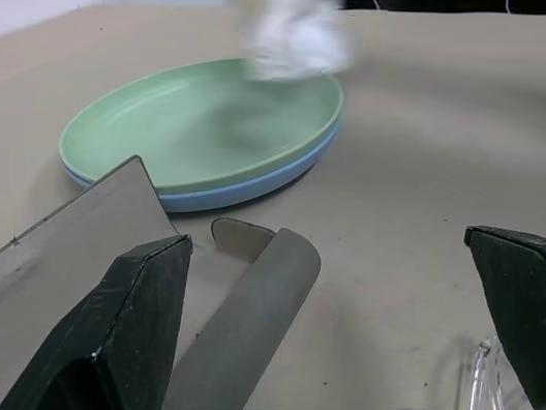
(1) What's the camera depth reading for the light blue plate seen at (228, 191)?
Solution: 8.8 inches
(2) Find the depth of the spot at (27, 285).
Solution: 6.0 inches
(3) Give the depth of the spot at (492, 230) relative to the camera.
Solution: 3.6 inches
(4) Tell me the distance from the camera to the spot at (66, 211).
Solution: 6.3 inches
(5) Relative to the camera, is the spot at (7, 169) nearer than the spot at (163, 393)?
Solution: no
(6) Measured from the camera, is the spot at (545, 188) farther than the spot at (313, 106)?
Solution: no
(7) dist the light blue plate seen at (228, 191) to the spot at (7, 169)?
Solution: 7.6 inches
